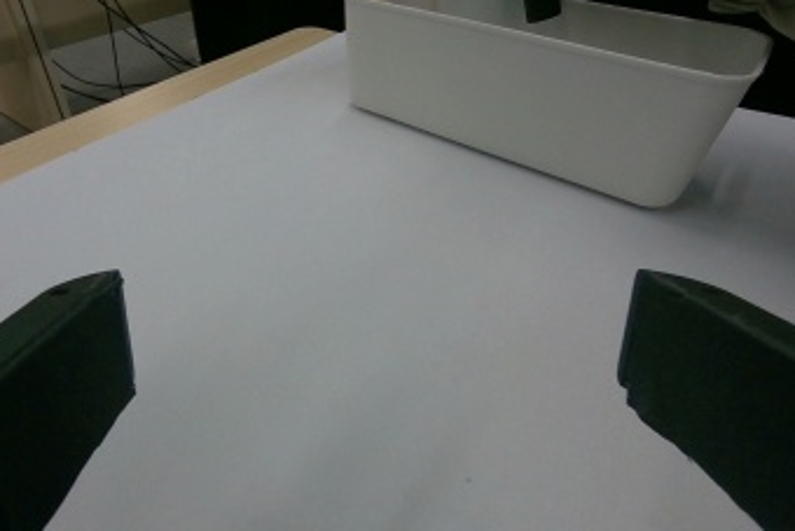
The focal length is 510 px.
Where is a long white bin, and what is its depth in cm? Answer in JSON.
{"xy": [595, 94], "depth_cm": 31.0}
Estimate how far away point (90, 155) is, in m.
0.39
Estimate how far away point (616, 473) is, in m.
0.21
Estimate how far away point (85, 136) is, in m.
0.45
